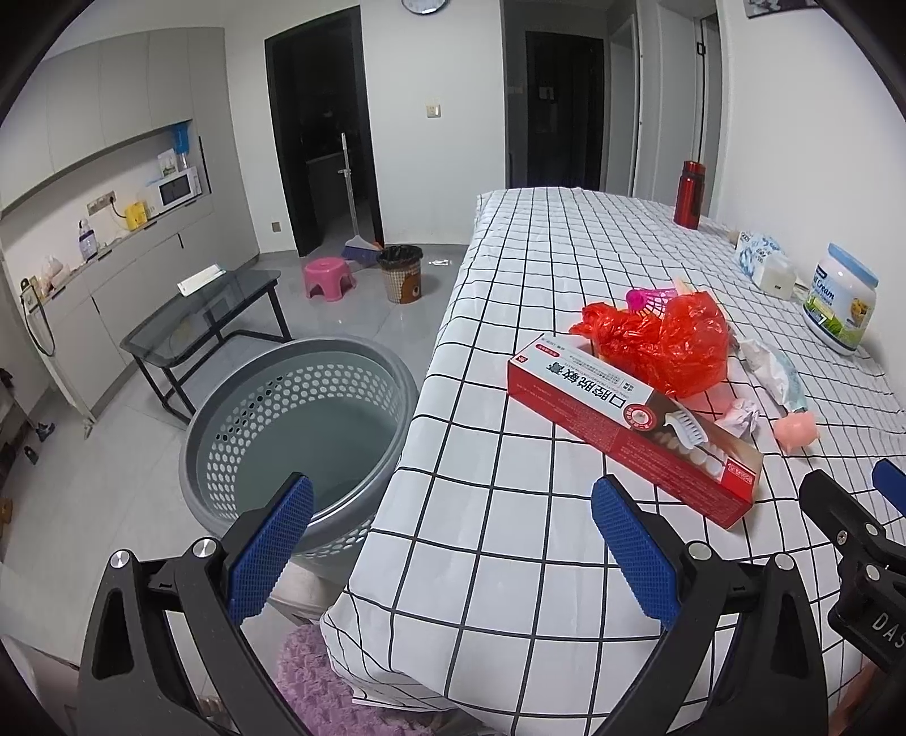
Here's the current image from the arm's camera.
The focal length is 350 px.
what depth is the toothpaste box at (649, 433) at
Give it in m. 0.200 m
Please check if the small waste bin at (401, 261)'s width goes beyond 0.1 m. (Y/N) Y
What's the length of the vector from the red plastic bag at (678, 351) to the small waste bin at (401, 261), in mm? 1690 mm
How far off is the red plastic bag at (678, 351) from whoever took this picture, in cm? 23.2 cm
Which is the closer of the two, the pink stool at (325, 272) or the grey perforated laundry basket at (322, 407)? the grey perforated laundry basket
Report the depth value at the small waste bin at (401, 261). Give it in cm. 174.8 cm
